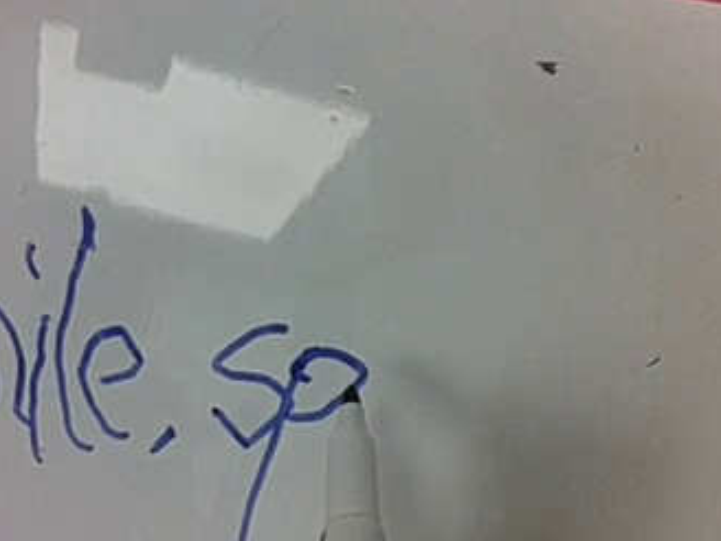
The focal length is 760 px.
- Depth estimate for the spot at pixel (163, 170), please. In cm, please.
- About 16.0 centimetres
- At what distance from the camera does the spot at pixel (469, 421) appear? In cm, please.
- About 16.5 centimetres
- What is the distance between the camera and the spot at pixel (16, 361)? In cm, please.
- About 17.1 centimetres
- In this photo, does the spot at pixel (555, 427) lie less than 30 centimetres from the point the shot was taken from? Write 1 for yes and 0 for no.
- 1
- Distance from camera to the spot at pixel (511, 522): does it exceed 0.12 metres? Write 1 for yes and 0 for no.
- 1
